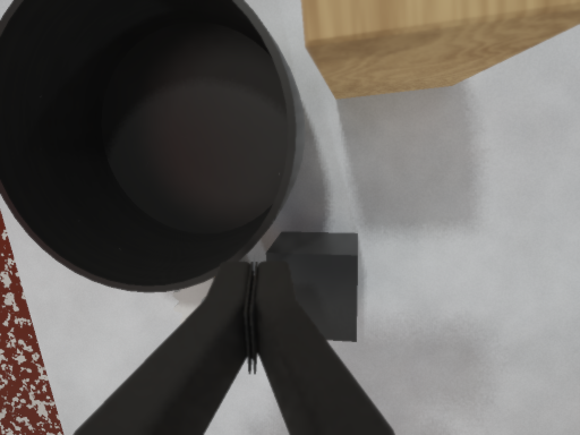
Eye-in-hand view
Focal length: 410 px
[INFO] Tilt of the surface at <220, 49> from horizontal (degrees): 0
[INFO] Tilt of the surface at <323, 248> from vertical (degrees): 0
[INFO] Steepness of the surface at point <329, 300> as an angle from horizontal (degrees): 0
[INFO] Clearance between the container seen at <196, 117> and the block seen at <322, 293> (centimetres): 0.7
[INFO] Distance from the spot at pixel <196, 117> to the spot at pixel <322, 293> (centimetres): 9.8
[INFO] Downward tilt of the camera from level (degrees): 75
